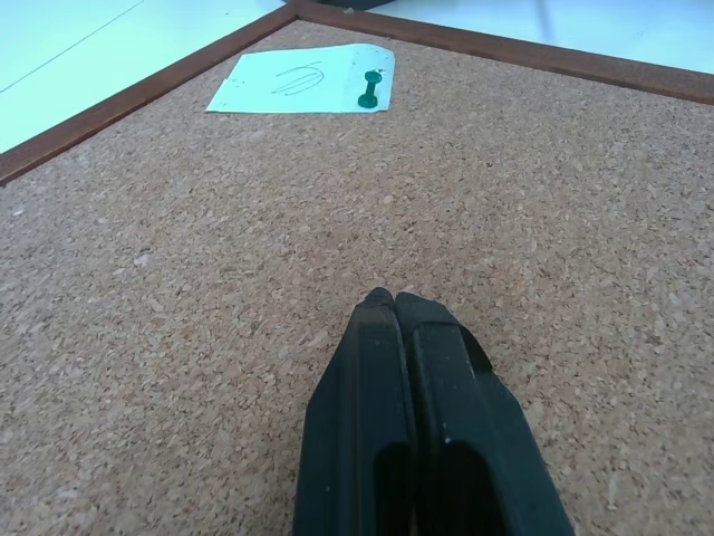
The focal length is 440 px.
| Distance (the green pushpin at (369, 96), the point at (425, 139)) | 0.037 m. |
| the green pushpin at (369, 96) observed depth | 0.178 m. |
| the point at (595, 505) distance to camera | 0.079 m. |
| the point at (186, 393) depth | 0.101 m. |
| the point at (500, 342) camera distance | 0.102 m. |
| the point at (28, 430)/the point at (425, 139) closer to camera | The point at (28, 430). |
| the point at (600, 68) distance from lens | 0.176 m. |
| the point at (674, 139) z distance from camera | 0.145 m. |
